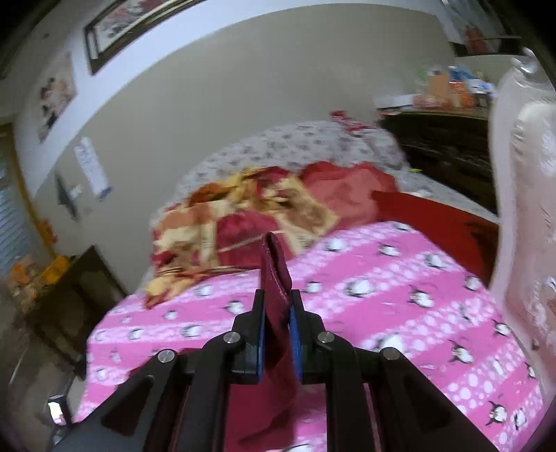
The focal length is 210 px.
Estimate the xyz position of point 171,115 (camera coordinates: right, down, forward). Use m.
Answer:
(-0.616, -0.739, 1.010)

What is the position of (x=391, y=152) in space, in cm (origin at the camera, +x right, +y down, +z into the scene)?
(53.9, -39.8, 81.8)

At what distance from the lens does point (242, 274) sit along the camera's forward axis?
0.603m

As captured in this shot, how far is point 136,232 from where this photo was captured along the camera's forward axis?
137.4 cm

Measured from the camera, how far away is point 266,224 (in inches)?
30.66

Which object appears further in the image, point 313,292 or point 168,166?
point 168,166

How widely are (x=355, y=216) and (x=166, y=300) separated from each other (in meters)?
0.678

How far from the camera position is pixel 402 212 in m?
0.527

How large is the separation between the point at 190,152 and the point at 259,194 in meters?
0.632

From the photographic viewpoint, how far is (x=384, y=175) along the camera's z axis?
74.4 cm

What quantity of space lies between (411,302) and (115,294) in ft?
7.444

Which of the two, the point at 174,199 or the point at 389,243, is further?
the point at 174,199

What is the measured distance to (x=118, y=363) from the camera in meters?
0.402

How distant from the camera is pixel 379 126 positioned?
875 millimetres

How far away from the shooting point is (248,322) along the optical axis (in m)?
0.088

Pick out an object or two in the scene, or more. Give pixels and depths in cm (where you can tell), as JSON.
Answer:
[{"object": "cluttered dresser", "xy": [448, 139]}, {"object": "clear plastic bag", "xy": [472, 20]}, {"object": "grey patterned sheet", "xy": [295, 143], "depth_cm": 85.8}]

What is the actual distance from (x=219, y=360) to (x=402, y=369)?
6.4 centimetres

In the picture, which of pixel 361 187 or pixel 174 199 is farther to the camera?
pixel 174 199
